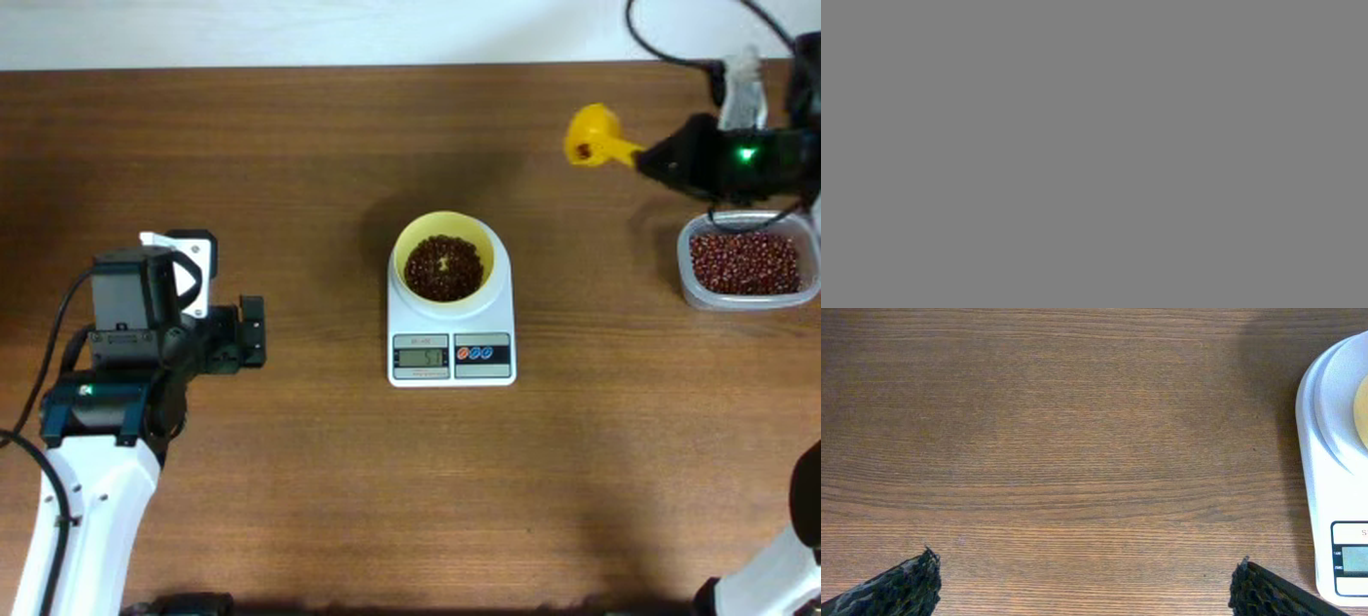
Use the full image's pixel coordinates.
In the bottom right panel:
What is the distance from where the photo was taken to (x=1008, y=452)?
0.907 feet

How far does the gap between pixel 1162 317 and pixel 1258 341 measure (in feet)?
0.306

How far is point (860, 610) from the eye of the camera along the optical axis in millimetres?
63

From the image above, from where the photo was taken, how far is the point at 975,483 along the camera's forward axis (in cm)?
27.0

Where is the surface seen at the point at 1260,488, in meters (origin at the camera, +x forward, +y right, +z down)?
(0.268, 0.141, 0.023)

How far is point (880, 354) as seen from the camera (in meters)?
0.300

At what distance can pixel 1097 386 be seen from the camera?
291 mm

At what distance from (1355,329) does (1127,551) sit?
30.3 cm

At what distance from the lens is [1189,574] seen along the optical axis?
25.2 centimetres

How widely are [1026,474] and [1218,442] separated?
0.170m

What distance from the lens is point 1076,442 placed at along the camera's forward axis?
27.8cm

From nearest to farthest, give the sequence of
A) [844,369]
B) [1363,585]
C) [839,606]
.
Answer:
[839,606] < [1363,585] < [844,369]

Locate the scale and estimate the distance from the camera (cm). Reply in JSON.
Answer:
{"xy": [1353, 484], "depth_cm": 24.4}

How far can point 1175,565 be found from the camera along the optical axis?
254 mm

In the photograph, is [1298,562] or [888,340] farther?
[888,340]

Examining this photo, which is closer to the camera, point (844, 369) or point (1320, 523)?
point (1320, 523)

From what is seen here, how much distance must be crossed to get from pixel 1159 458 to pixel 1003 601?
0.173m

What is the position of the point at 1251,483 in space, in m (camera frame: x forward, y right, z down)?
(0.269, 0.134, 0.018)
